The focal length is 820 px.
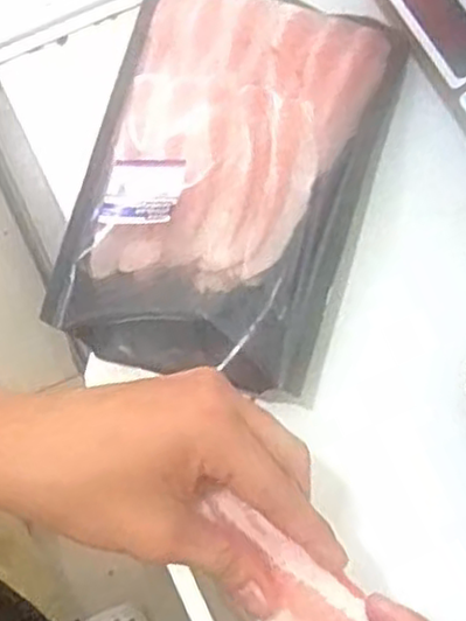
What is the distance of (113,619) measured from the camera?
1378mm

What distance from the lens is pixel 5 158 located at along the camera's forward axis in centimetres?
158.9

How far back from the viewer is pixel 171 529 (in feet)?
1.089

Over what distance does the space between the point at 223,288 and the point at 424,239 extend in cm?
13.5

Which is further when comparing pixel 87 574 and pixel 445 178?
pixel 87 574

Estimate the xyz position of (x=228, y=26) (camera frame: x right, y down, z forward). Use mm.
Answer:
(-3, -201, 571)

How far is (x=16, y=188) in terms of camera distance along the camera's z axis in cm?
161.6

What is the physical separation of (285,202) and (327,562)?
0.253 meters

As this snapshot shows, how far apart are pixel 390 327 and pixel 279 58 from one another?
0.200 meters

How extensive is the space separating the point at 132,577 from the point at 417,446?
1024 mm

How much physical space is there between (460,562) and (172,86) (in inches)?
13.70

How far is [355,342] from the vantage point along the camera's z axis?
52.0cm

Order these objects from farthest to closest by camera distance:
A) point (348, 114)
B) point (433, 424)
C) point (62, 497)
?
point (348, 114) → point (433, 424) → point (62, 497)

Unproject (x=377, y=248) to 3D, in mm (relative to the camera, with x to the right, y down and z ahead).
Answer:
(93, -41, 536)

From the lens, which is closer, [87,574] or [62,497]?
[62,497]

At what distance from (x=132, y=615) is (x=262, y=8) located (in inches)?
43.07

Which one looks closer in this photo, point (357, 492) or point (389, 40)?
point (357, 492)

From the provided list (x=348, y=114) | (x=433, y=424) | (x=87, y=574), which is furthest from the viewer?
(x=87, y=574)

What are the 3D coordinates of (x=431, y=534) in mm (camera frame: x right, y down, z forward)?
(118, 132, 506)

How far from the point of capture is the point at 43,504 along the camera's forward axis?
32.4 centimetres

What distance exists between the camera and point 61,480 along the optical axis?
1.057ft

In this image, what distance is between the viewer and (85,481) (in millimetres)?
323

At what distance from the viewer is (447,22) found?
0.563 m
